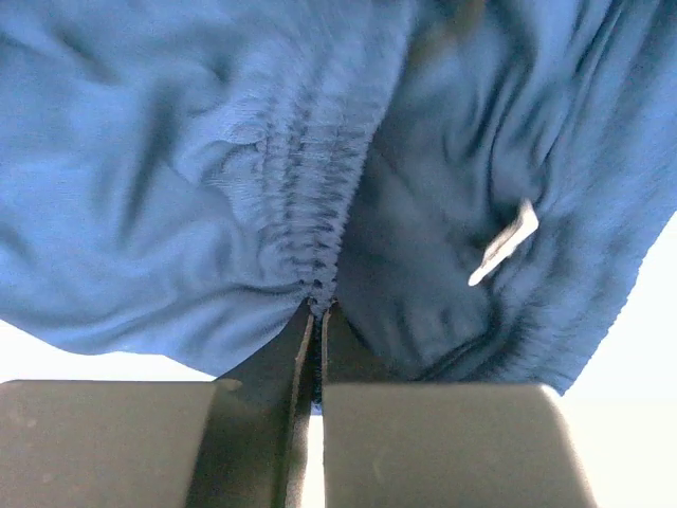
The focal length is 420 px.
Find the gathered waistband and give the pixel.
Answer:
[312, 191]

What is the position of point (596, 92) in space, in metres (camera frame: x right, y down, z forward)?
(0.099, -0.065, 0.158)

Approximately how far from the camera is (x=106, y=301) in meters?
0.203

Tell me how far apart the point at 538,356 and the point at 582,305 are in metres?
0.029

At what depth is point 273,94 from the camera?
16.0 cm

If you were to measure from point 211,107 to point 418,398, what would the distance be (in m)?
0.163

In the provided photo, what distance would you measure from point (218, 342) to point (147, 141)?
97 mm

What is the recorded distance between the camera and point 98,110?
0.177m

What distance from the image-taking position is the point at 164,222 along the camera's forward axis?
187mm

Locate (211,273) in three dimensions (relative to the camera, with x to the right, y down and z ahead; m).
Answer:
(-0.060, 0.006, 0.194)

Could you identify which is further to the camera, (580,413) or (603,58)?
(580,413)

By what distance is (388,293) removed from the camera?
0.597ft

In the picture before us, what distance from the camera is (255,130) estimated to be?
16.6 cm

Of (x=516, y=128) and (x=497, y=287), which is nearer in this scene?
(x=516, y=128)

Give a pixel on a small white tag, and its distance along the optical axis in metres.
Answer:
(505,243), 0.176 metres

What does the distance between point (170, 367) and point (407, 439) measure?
0.833ft

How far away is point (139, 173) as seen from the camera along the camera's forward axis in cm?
18.2

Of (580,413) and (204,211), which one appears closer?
(204,211)

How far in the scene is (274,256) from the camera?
0.598 ft
